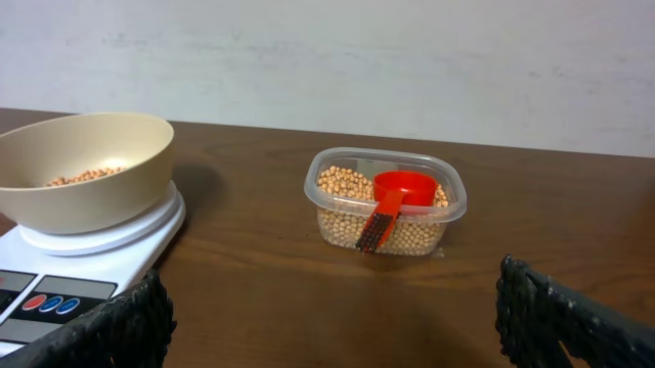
What's the camera's distance to the bowl near column 64, row 146? In cm, please. Return JSON.

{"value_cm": 36.3}

The white scale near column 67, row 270: how far in front of the fingers, along the direction the hand points? In cm, please. Return JSON.

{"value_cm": 15.4}

Identify whether the bowl near column 64, row 146 is left or right of the gripper in the image. Return JSON.

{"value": "left"}

